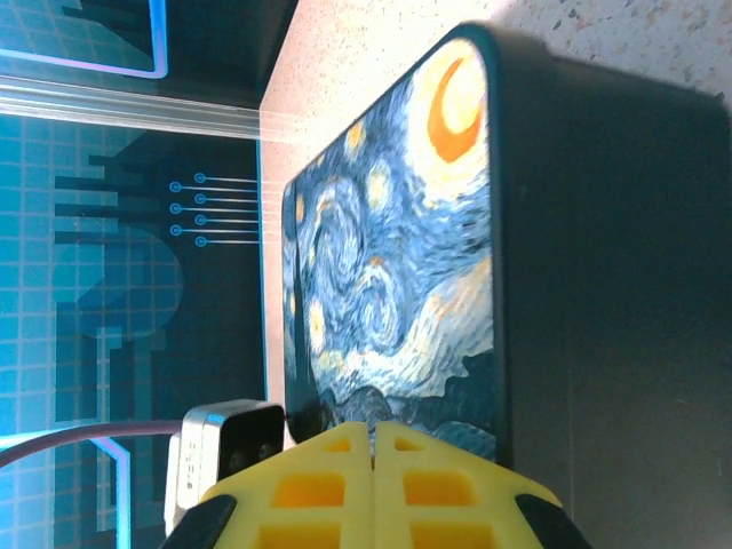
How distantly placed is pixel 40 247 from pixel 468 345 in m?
0.769

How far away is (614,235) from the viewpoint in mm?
89

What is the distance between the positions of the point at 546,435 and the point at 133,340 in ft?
2.415

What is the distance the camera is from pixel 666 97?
9.9 centimetres

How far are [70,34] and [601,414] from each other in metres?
0.723

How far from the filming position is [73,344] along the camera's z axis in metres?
0.664

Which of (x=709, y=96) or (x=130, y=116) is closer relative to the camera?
(x=709, y=96)

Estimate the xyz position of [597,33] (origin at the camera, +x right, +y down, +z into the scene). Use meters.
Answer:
(0.075, -0.081, 0.145)

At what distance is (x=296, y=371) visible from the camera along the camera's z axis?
0.654ft

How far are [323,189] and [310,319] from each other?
0.172 feet

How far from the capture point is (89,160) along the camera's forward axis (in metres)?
0.698

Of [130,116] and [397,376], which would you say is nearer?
[397,376]

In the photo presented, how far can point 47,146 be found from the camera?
26.68 inches

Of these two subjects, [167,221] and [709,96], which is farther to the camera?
[167,221]

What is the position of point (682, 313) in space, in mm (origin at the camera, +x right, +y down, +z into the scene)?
(70, 8, 98)

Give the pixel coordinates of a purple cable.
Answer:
[88,431]

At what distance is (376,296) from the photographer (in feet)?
0.404

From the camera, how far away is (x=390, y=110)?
0.369 ft
